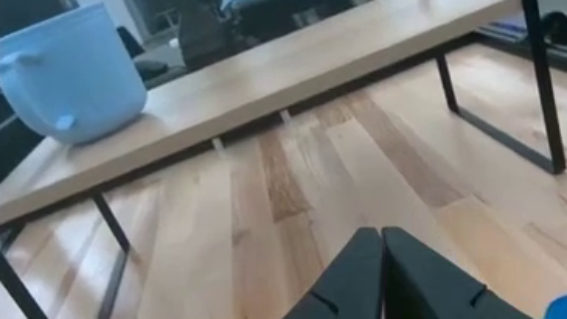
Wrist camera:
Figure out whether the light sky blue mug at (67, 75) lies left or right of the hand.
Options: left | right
left
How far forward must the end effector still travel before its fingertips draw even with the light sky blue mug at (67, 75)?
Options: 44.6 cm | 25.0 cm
25.0 cm
